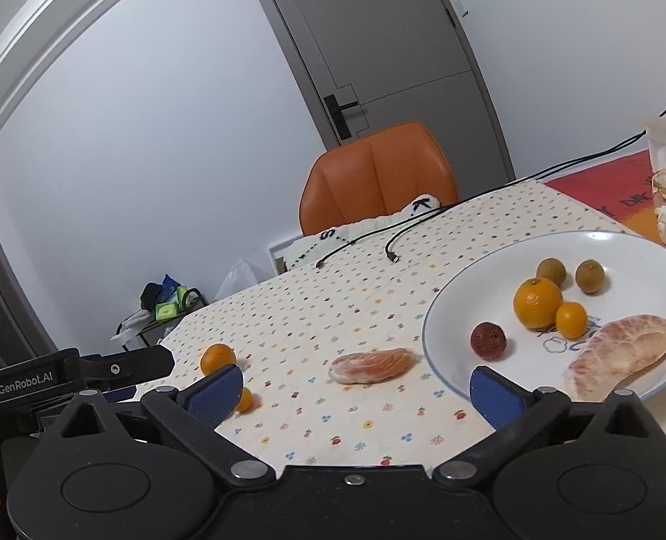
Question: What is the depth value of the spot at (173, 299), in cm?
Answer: 191.0 cm

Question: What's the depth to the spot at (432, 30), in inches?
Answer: 57.2 in

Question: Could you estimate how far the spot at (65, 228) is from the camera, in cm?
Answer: 193.7 cm

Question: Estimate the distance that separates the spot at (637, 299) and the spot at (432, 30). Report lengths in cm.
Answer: 178.8 cm

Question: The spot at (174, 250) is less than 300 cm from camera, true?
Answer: yes

